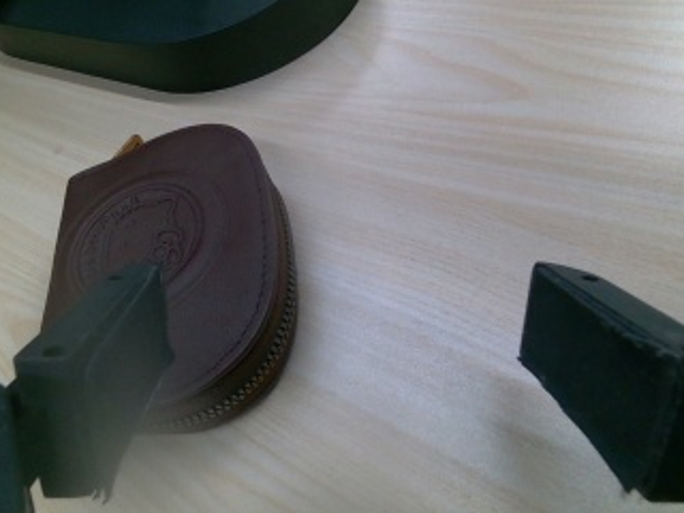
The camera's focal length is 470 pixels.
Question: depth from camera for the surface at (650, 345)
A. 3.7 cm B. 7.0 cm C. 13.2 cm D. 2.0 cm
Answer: B. 7.0 cm

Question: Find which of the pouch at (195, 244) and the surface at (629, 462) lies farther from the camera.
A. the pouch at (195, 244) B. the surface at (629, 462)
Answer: A. the pouch at (195, 244)

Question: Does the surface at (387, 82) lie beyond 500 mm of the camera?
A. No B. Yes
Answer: A. No

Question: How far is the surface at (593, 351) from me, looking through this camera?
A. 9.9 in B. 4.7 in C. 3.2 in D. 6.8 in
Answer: C. 3.2 in

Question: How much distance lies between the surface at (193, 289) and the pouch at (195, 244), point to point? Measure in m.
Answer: 0.016 m

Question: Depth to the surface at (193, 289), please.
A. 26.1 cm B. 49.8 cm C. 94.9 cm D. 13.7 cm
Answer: D. 13.7 cm

